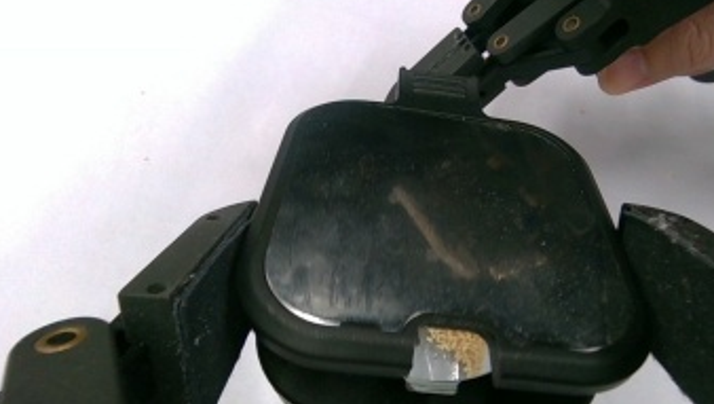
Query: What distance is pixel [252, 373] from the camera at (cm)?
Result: About 16.8 centimeters
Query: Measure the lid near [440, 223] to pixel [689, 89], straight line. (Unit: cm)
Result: About 25.4 centimeters
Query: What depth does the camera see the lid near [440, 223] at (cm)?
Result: About 8.6 centimeters
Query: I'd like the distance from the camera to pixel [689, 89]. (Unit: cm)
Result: About 25.4 centimeters
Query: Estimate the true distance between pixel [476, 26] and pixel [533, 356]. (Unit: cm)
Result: About 12.3 centimeters
